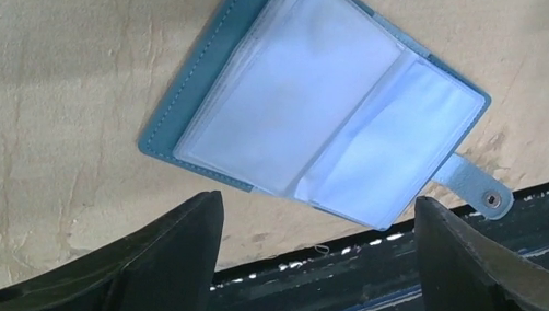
What's the depth of the spot at x=486, y=159 in this frame in cm? Answer in a sentence.

The estimated depth of the spot at x=486, y=159 from the camera is 28.8cm.

Estimate the camera's range to the spot at x=361, y=1. Measure in cm. Answer in a sentence.

In this image, the depth of the spot at x=361, y=1 is roughly 19.9cm.

The spot at x=326, y=163 vs the spot at x=190, y=62: how much deeper into the scene is the first in cm? Answer in a sentence.

Relative to the spot at x=190, y=62, the spot at x=326, y=163 is further back by 4.1cm.

The spot at x=463, y=139 — depth in cm? Answer in a sentence.

Looking through the camera, the spot at x=463, y=139 is about 27.1cm away.

How far is the spot at x=447, y=70 from where the picture was taken in cm? Answer in a sentence.

The depth at the spot at x=447, y=70 is 23.5cm.

